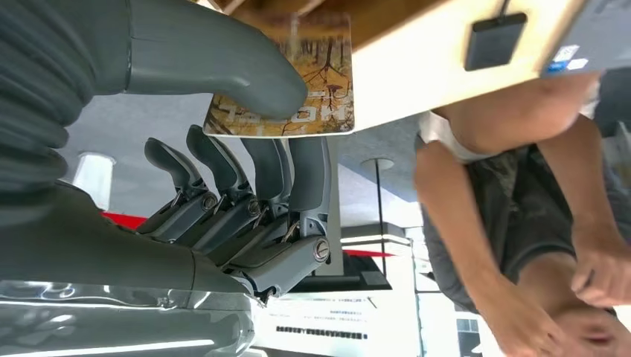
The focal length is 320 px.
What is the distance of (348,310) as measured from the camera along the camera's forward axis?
111.83 inches
